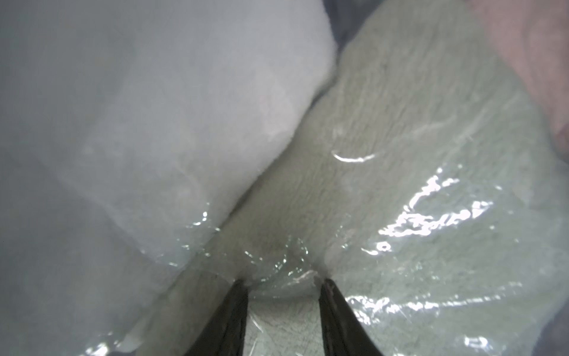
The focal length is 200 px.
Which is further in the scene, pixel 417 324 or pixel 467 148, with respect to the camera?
pixel 417 324

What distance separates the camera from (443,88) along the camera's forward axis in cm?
7.2

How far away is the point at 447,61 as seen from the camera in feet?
0.230

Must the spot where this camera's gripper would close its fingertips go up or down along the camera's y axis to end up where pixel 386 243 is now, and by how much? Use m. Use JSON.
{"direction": "up", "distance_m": 0.021}

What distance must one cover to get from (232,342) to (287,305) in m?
0.040

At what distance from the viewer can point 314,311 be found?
0.105 m

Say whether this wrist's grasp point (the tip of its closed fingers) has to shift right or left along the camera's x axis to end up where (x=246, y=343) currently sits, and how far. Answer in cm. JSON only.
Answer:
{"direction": "left", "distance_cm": 2.0}

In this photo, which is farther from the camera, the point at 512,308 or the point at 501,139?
the point at 512,308

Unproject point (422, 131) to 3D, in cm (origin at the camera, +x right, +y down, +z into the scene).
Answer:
(5.3, -1.6, 7.6)

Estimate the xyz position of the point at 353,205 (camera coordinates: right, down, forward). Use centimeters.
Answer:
(3.1, 1.2, 8.9)

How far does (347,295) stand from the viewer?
10.3 cm

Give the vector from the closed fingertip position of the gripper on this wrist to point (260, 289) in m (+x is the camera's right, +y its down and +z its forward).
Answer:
(-0.012, 0.003, 0.006)

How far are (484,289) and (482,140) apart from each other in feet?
0.234

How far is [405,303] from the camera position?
10.3cm

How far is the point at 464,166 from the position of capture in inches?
3.05

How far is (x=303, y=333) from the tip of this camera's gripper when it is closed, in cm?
3.3

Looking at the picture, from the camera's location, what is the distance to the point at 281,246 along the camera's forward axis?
9.5 centimetres

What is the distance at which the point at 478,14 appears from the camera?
6.7 cm

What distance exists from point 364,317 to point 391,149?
0.085 metres

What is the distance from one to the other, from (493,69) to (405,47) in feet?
0.109

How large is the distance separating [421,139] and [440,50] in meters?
0.029

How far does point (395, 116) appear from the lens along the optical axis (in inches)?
2.90

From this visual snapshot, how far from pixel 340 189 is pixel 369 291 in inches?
2.16

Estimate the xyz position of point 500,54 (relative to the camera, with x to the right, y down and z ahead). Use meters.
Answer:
(0.077, -0.040, 0.070)

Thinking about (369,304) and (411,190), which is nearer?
(411,190)
